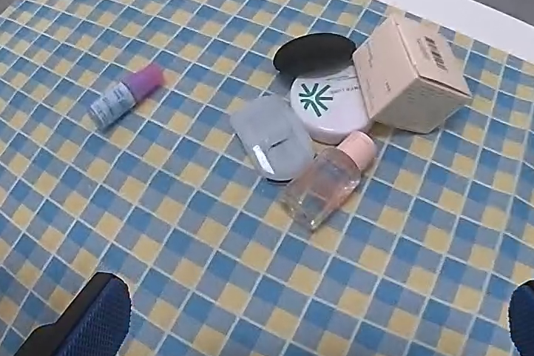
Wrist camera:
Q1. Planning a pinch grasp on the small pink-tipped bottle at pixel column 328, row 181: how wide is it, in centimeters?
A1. 2.8 centimeters

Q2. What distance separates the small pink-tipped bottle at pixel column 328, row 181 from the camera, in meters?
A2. 0.255 meters

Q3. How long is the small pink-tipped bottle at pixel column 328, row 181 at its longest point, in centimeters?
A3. 6.3 centimeters

